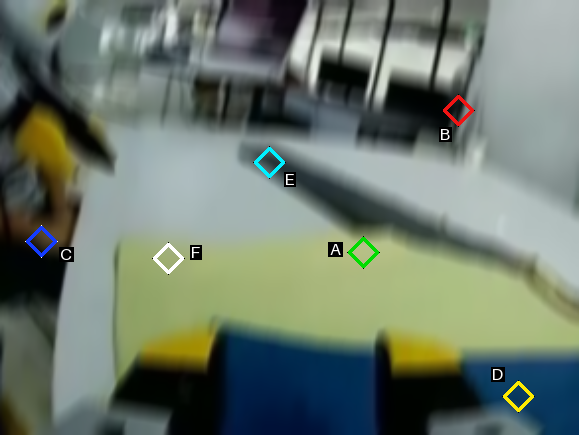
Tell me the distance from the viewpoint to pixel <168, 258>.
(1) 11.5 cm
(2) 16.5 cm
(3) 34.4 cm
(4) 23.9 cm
(4)
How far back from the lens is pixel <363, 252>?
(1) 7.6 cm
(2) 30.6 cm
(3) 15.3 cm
(2)
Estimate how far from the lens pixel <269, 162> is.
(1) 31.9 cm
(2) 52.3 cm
(2)
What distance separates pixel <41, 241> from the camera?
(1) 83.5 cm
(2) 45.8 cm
(2)
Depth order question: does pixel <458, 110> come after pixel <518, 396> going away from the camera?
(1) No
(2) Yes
(2)
